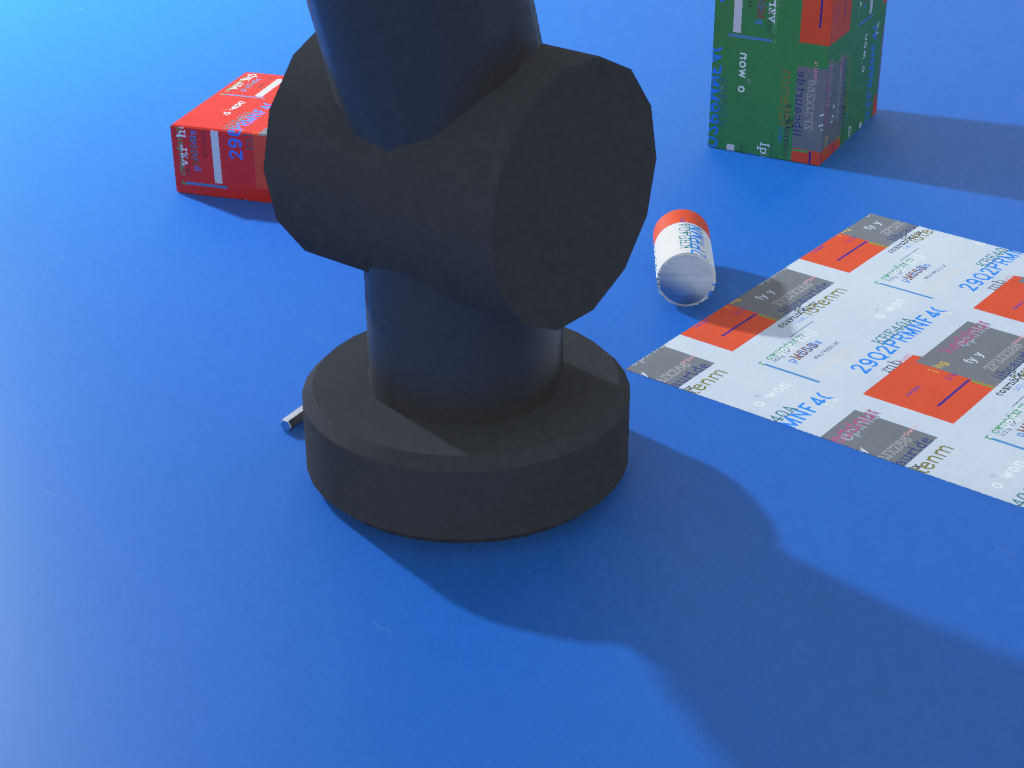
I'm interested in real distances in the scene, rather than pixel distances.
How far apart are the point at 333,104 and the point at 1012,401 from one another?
0.980 ft

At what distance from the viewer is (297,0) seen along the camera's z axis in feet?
3.94

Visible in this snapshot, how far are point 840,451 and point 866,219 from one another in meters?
0.23

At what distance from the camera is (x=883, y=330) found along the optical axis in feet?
2.43

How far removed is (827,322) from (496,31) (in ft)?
0.89

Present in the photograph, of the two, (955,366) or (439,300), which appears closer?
(439,300)

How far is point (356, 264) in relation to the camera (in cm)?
59.8

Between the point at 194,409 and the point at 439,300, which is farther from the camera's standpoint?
the point at 194,409

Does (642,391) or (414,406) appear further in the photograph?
(642,391)

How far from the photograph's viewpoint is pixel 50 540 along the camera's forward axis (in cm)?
60.1

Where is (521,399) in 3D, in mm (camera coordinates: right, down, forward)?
(3, 5, 603)

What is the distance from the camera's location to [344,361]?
2.111 feet

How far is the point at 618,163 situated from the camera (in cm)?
57.9

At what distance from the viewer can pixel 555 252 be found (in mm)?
564

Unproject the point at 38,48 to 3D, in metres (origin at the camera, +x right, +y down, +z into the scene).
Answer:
(-0.302, -0.214, 1.106)

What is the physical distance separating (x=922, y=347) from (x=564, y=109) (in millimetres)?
250

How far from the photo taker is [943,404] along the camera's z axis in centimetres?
68.3
